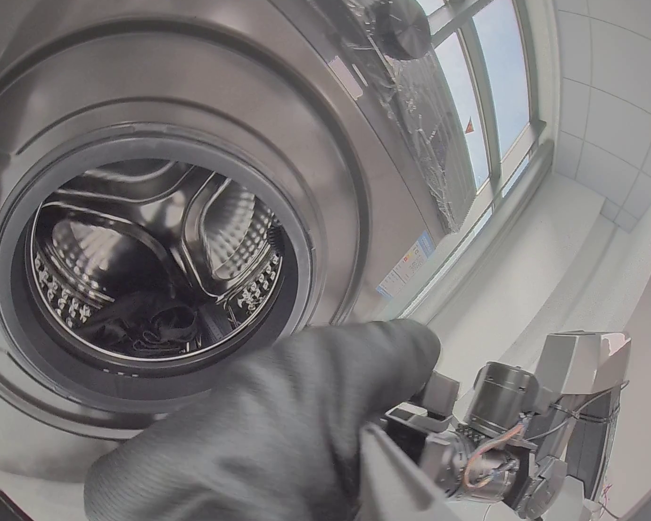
Looking through the camera, the spot at (384, 246) is about 0.309 m away.
Looking through the camera, the spot at (131, 369) is about 0.260 m away.
Looking through the camera, the spot at (252, 166) is about 0.180 m away.
Looking through the camera, the spot at (340, 126) is about 0.195 m away.
Looking through the camera, the spot at (356, 230) is about 0.275 m away.
Looking through the camera, the spot at (522, 123) is about 1.689 m away.
The depth of the spot at (423, 130) is 0.232 m.
Measured in 3D, the distance from the spot at (384, 246) to the spot at (131, 369) is 0.384 m.
